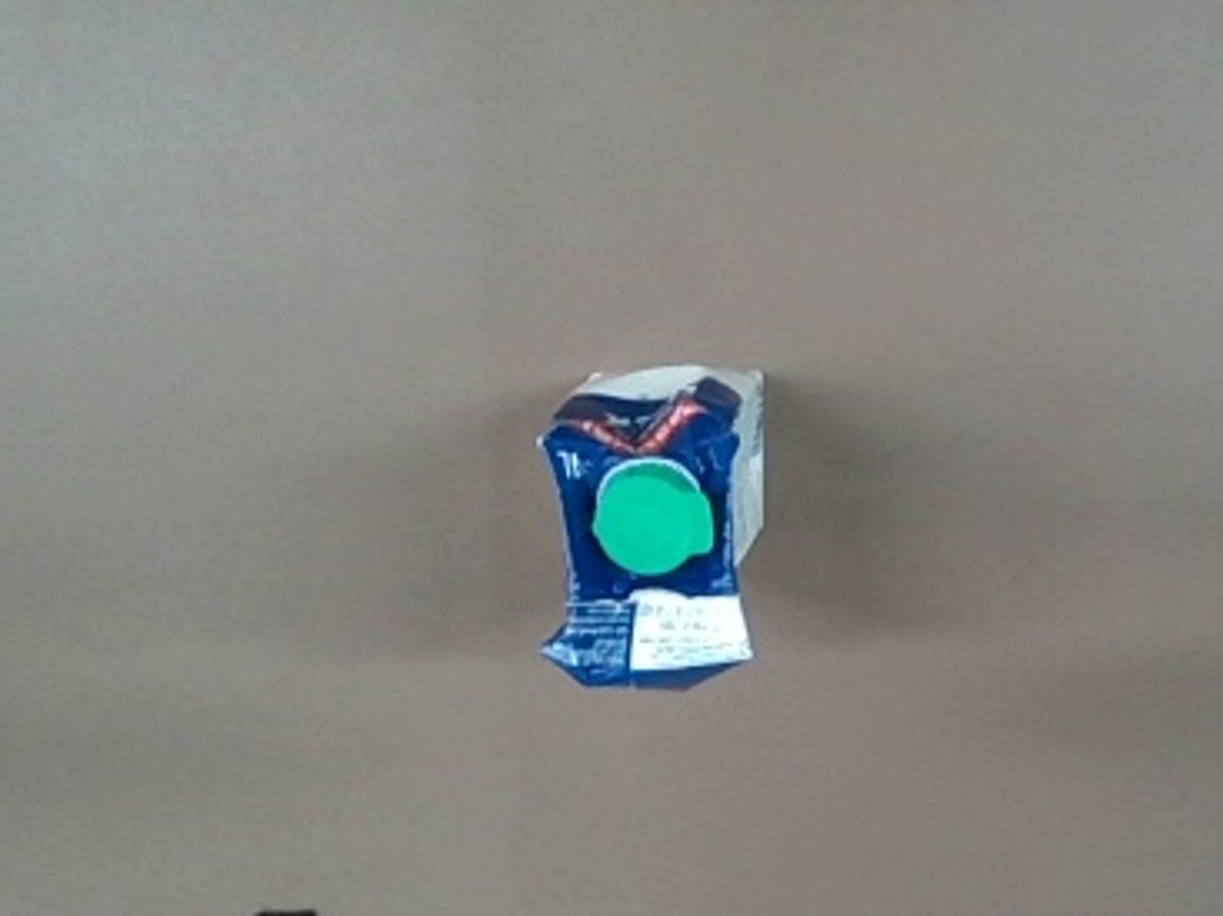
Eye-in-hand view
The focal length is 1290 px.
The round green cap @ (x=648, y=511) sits 37.0cm from the camera.
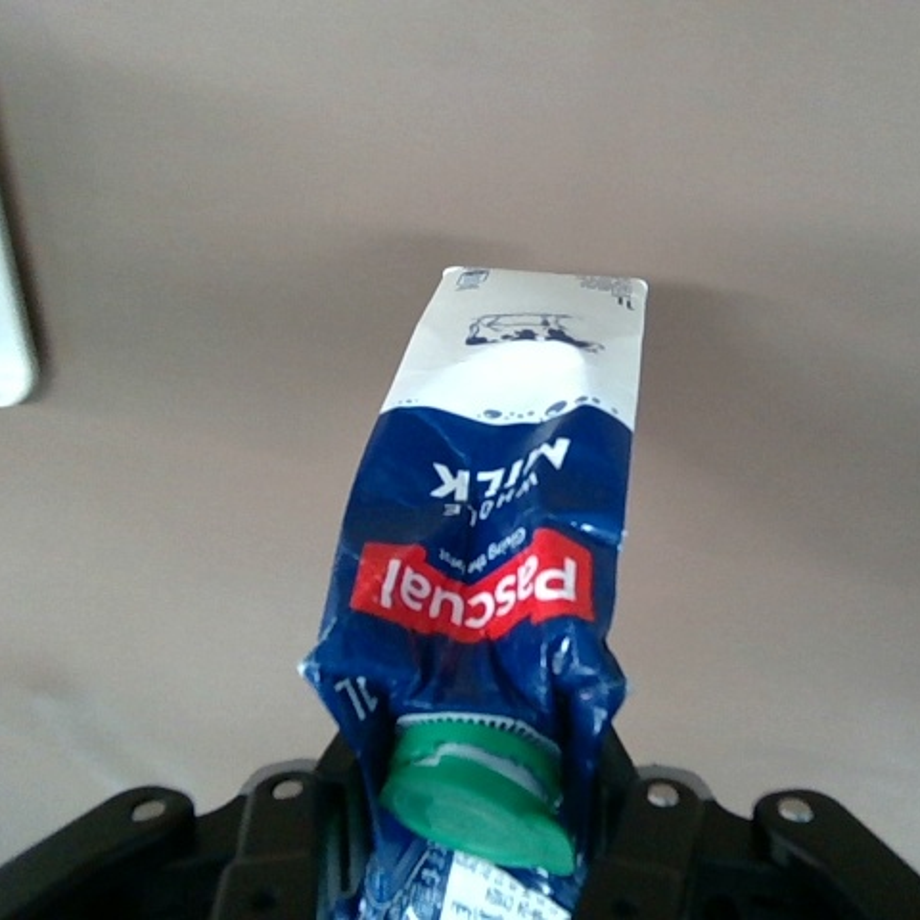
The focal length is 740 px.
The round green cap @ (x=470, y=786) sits 12.1cm from the camera.
